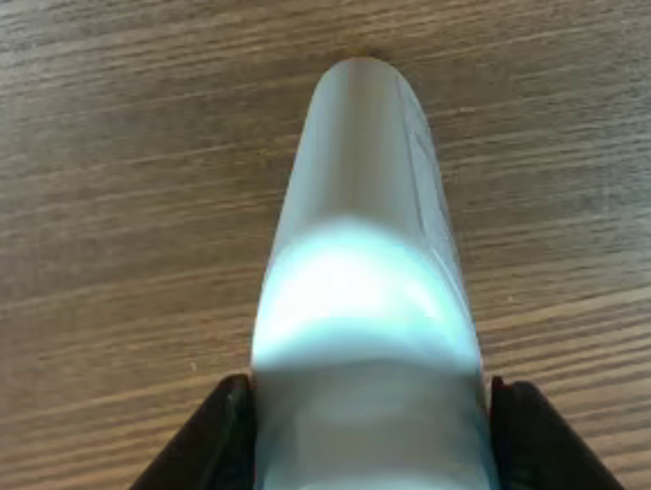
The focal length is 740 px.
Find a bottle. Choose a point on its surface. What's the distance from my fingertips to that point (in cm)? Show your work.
Where the fingertips would meet: at (394, 412), depth ≈ 9.5 cm
Bottle: at (374, 463), depth ≈ 7.6 cm
Ahead = object depth - fingertip depth = 7.6 - 9.5 = -1.9 cm
Right of the fingertips ≈ -0.2 cm
Down from the fingertips ≈ -0.2 cm
Total distance = √(ahead² + right² + down²) = √((-1.9)² + (-0.2)² + (-0.2)²) = 1.9 cm
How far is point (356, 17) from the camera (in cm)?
17.2
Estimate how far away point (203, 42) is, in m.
0.172
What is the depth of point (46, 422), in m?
0.210
